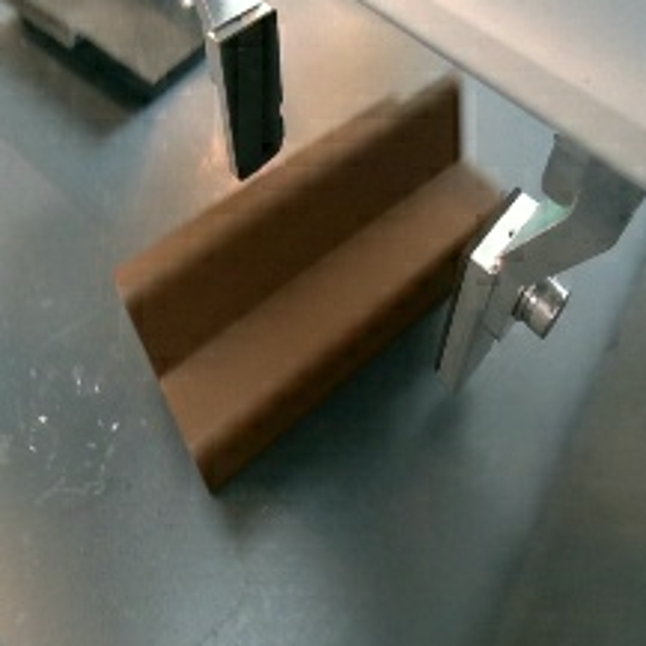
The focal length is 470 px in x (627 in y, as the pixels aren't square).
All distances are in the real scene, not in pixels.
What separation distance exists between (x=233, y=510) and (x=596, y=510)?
9.2cm

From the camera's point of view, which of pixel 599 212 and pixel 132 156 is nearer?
pixel 599 212

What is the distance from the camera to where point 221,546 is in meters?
0.125

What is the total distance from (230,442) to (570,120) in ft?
0.303

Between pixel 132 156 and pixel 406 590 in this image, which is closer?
pixel 406 590

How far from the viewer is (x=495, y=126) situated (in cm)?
20.2

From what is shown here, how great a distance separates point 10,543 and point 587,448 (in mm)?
158

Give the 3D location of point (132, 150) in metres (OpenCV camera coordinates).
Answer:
(-0.084, -0.057, 0.205)

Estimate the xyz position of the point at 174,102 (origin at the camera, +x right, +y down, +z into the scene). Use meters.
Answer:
(-0.070, -0.078, 0.221)

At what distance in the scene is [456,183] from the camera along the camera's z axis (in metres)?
0.136

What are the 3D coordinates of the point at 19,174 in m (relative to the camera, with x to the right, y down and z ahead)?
(-0.132, -0.049, 0.202)

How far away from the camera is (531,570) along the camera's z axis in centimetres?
10.8

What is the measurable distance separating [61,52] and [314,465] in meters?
0.225

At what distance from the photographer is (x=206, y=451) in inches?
4.68

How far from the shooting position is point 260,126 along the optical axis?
0.159 meters

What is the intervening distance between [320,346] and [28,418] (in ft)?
0.318

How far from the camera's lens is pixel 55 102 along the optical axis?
22.5 centimetres

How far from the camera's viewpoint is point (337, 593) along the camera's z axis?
0.118m

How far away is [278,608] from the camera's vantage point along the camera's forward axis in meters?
0.117

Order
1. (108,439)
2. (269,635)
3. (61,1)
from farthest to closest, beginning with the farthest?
1. (61,1)
2. (108,439)
3. (269,635)

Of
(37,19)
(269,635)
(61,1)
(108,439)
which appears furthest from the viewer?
(61,1)

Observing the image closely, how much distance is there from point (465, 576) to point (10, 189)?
0.209 metres

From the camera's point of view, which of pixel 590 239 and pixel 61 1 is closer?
pixel 590 239
